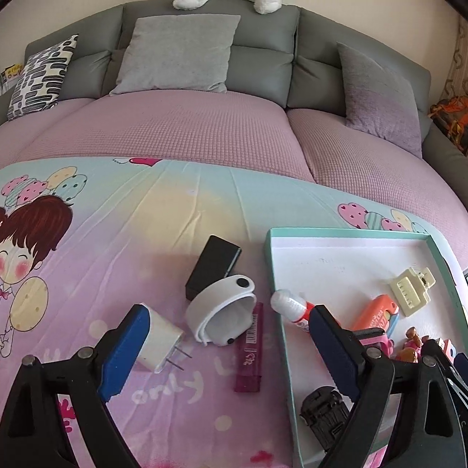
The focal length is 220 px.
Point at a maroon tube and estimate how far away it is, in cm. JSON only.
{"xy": [250, 356], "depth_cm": 16.1}
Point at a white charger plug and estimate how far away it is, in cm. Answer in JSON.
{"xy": [158, 342], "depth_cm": 14.8}
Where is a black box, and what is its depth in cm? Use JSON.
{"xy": [212, 266], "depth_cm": 17.6}
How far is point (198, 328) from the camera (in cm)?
14.7
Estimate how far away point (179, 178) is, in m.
0.288
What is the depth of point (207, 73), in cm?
54.6
